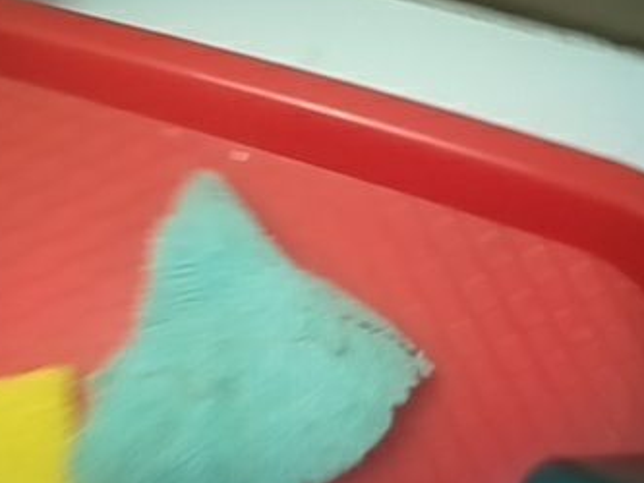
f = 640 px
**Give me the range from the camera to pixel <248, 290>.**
5.1 in.

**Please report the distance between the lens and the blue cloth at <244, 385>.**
4.8 in.

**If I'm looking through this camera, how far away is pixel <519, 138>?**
6.2 in.

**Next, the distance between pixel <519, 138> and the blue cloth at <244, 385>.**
3.5 in.

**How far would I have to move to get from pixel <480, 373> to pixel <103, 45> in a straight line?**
5.1 in.

